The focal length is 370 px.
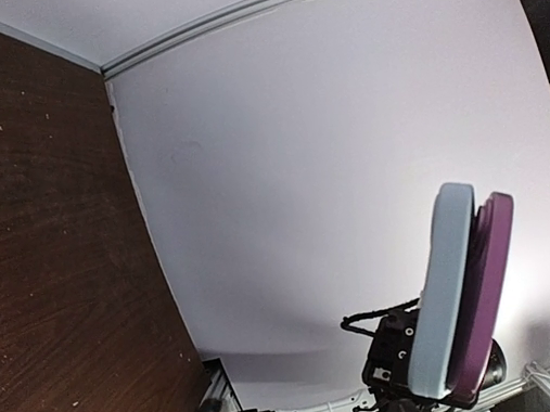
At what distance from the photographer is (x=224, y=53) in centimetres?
73.4

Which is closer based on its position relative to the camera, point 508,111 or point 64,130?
point 64,130

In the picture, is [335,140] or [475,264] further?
[335,140]

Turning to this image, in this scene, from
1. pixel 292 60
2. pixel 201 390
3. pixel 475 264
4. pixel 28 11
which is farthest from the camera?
pixel 292 60

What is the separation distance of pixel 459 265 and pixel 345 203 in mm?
638

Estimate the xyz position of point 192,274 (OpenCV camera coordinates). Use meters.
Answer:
(-0.181, 0.148, 0.775)

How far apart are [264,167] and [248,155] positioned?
0.131ft

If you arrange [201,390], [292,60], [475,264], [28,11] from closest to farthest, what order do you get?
[475,264], [28,11], [201,390], [292,60]

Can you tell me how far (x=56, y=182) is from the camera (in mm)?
479

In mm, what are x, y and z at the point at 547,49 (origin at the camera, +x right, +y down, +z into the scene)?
(2069, -1267, 2106)

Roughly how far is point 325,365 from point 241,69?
0.670m

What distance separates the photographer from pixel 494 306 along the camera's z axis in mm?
90

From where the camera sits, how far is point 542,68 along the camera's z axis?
648 millimetres

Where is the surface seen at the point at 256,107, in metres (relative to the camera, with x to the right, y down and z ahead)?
(-0.039, -0.202, 0.734)

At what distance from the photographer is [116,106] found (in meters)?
0.771

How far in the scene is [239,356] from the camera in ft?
2.555

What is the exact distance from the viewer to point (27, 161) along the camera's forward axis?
1.391 feet

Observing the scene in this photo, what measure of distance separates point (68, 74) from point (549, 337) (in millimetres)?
1207

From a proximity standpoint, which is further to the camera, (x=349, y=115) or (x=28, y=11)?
(x=349, y=115)

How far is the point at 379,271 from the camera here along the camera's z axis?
728 millimetres

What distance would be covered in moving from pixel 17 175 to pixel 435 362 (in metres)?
0.502

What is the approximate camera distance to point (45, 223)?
428 mm

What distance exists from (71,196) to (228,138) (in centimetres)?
34.7
